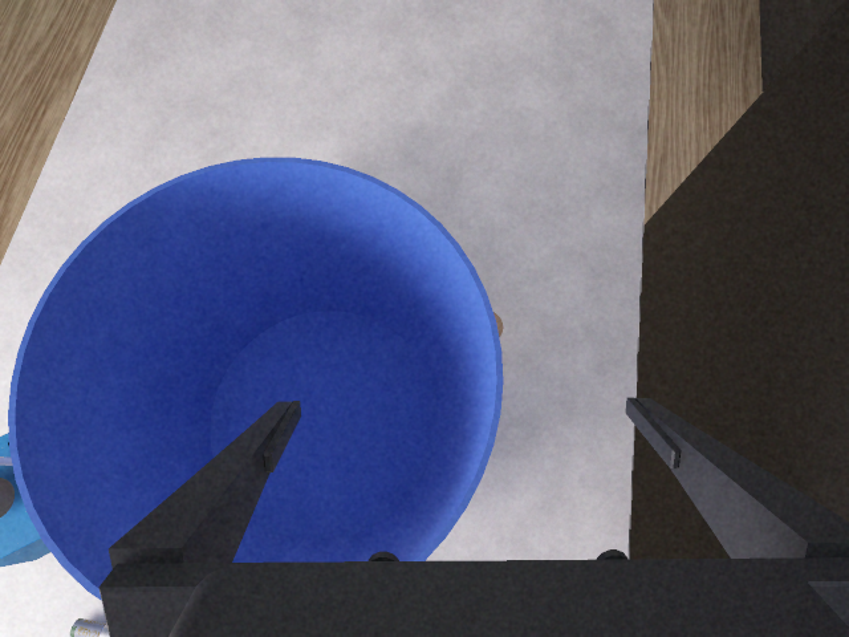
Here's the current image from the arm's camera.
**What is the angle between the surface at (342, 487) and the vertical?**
90 deg

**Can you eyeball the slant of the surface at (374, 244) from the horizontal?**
86 deg

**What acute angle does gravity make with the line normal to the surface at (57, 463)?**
89 deg

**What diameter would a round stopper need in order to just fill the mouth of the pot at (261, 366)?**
24 cm

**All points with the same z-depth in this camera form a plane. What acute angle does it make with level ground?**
18 deg

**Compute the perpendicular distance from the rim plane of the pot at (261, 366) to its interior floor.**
22 cm

